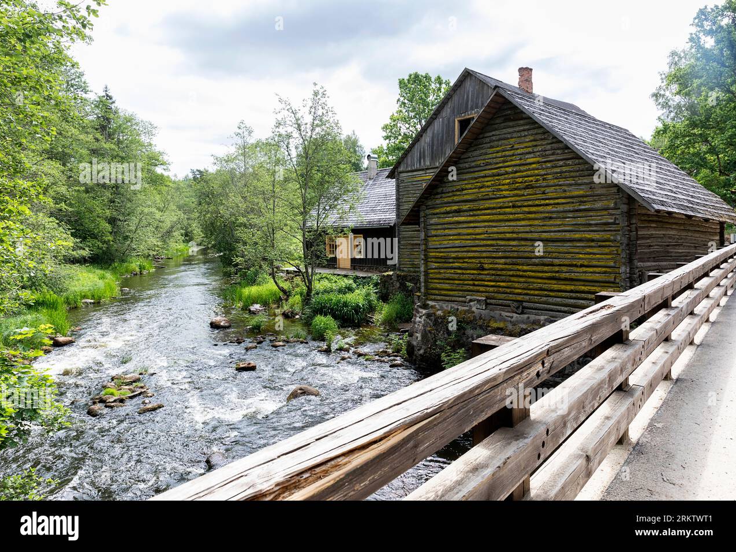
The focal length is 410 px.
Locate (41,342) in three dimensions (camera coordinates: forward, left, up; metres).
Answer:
(11.67, 9.24, -1.86)

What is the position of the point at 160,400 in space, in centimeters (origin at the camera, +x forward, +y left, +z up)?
(908, 455, -273)

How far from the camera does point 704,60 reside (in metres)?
22.8

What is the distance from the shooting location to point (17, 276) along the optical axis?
23.7 feet

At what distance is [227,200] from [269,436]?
23093 millimetres

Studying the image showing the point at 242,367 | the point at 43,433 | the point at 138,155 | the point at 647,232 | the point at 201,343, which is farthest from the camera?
the point at 138,155

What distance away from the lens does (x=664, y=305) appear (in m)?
4.61

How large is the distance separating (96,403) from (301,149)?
12.0 meters

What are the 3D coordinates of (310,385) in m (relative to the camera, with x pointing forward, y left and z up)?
(10.04, 1.39, -2.67)

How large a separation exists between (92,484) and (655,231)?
39.1ft

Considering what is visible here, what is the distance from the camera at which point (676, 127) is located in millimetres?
23927

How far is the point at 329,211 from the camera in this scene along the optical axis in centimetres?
1806

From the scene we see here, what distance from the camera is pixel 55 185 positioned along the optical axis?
18.1 m

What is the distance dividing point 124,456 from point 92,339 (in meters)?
7.60

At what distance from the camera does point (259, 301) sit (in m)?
19.2

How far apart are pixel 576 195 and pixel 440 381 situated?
339 inches

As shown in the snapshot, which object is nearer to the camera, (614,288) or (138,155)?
(614,288)

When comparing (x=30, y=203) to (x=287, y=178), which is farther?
(x=287, y=178)

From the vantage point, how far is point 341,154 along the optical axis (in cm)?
1720

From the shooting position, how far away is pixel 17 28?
586 cm

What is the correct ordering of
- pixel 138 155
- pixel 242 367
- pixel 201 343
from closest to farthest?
pixel 242 367 < pixel 201 343 < pixel 138 155

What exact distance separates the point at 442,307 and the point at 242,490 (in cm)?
1063
